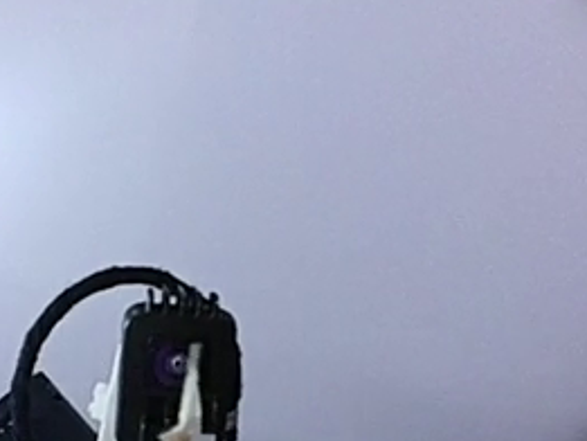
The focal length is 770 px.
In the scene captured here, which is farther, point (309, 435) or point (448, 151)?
point (448, 151)

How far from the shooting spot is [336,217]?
2.552ft

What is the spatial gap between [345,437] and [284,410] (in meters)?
0.070

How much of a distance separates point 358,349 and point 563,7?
0.461 metres

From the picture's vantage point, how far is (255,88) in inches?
30.40

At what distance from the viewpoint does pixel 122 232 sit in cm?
73.8

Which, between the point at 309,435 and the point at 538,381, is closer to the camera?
the point at 309,435

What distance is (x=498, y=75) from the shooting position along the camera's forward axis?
0.824 metres

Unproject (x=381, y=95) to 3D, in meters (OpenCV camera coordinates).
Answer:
(0.092, -0.130, 0.797)

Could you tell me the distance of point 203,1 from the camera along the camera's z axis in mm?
769

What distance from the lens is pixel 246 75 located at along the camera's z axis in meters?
0.772

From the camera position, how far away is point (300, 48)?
784 mm

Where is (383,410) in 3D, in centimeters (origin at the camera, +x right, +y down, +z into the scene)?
(9.5, 19.2, 77.3)

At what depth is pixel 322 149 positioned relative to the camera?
0.780 m

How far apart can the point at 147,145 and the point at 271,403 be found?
284mm

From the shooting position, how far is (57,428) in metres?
0.313

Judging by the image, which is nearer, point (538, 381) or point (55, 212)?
point (55, 212)

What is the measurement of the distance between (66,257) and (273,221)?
207mm

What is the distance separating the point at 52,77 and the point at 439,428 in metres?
0.535

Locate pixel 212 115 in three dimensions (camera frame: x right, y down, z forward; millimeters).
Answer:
(-79, -104, 762)

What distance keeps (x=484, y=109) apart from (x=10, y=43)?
0.500 meters
